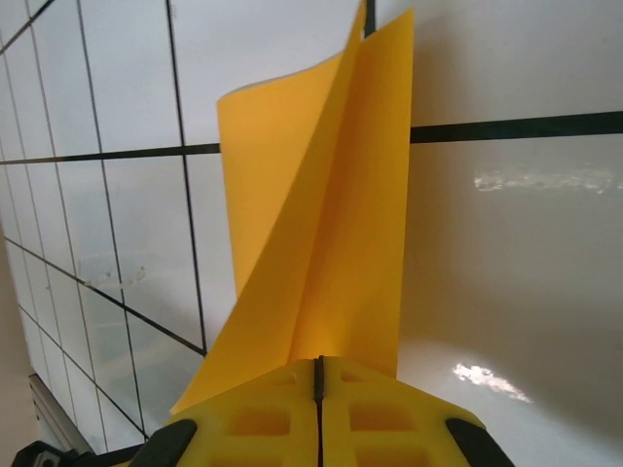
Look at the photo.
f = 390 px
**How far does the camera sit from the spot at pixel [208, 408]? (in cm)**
6.7 centimetres

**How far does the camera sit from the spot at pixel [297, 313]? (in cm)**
11.3 centimetres

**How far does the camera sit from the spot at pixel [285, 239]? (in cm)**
10.5 centimetres

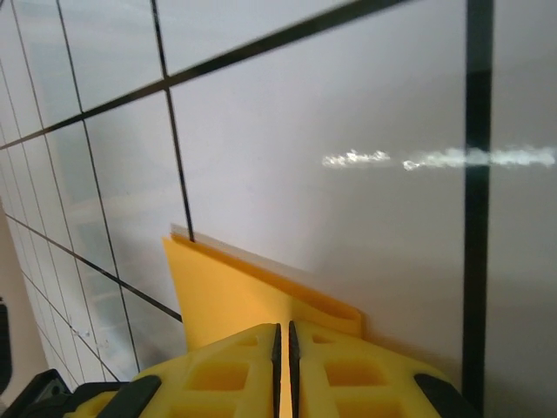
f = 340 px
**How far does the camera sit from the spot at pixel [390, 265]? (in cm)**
7.5 centimetres

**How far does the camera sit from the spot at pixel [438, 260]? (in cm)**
6.7 centimetres

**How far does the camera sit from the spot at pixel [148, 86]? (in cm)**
13.1 centimetres

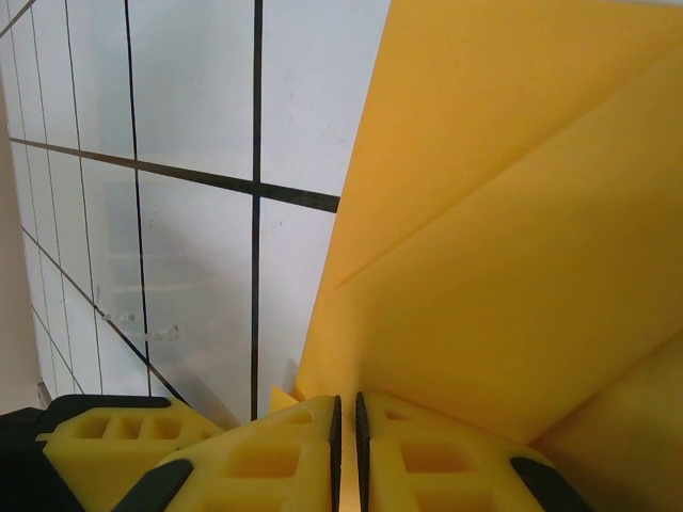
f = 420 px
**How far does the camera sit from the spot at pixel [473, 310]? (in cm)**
6.9 centimetres

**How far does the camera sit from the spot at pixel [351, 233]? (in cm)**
9.0 centimetres

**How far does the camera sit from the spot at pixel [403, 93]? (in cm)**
7.5 centimetres

